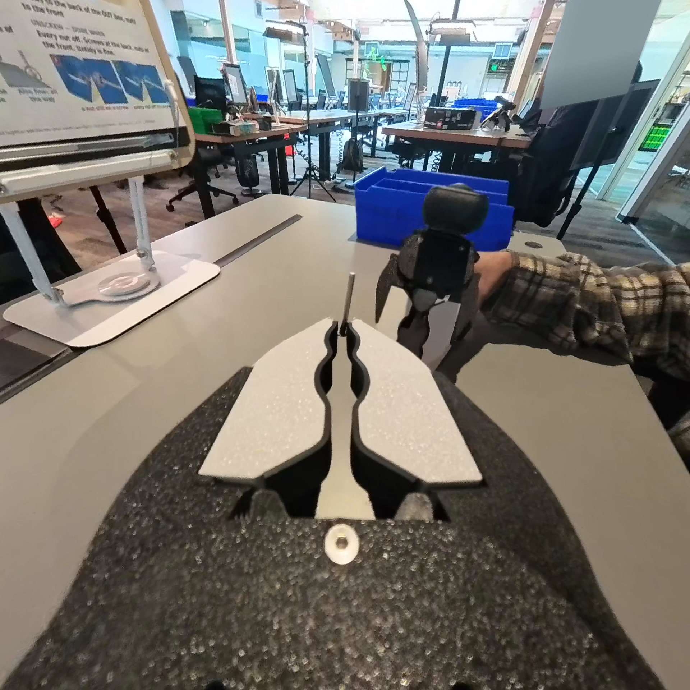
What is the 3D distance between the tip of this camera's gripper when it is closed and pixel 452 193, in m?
0.14

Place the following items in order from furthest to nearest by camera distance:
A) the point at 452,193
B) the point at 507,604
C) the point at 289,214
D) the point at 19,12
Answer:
the point at 289,214
the point at 19,12
the point at 452,193
the point at 507,604

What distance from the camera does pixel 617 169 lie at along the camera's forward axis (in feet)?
12.50

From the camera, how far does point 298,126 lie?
266.3 centimetres

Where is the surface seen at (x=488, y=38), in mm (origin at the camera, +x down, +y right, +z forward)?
(-5186, 2428, 4895)

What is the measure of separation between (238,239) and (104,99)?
0.903 feet

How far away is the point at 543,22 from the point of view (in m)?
4.30

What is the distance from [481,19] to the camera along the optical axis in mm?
4739

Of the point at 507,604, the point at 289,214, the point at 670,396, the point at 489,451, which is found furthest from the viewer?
the point at 289,214

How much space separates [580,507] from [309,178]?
3.57 meters

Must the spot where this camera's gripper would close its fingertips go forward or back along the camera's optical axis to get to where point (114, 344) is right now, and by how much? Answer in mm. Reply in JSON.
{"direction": "forward", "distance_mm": 186}

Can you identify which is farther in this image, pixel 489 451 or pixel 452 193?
pixel 452 193

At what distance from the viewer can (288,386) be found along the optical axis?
0.288 ft

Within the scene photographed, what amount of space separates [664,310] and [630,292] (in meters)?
0.04

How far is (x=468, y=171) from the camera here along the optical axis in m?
1.70

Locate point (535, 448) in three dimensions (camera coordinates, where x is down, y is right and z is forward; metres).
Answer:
(0.091, 0.166, 0.253)

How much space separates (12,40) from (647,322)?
2.167ft

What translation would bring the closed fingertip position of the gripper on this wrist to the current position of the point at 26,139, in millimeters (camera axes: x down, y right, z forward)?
(-173, -283, 114)

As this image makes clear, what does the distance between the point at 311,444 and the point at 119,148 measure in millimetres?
433

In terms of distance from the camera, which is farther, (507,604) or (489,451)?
(489,451)

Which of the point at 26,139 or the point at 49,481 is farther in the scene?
the point at 26,139

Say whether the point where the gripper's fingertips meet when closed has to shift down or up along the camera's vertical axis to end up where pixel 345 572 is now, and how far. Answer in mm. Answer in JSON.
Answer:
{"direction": "down", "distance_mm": 46}

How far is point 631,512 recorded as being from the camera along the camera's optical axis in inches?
8.53

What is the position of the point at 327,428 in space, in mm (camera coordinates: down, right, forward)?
(22, -4, 75)

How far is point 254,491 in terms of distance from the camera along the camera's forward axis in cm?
6.2

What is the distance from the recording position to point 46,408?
0.26 meters

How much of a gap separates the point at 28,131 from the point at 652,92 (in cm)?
204.1
